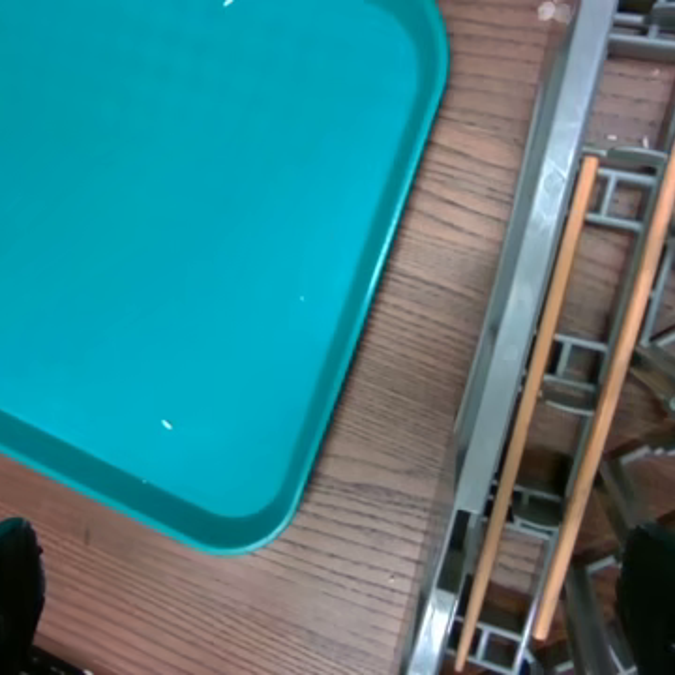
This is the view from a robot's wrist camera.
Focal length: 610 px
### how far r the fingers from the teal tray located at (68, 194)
About 30.5 cm

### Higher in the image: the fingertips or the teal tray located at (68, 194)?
The teal tray located at (68, 194)

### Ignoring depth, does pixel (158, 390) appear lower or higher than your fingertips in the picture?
Higher

